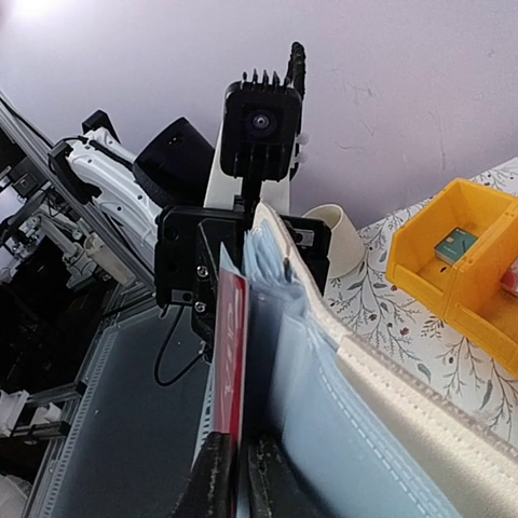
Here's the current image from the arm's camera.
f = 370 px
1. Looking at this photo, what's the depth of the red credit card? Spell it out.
eight centimetres
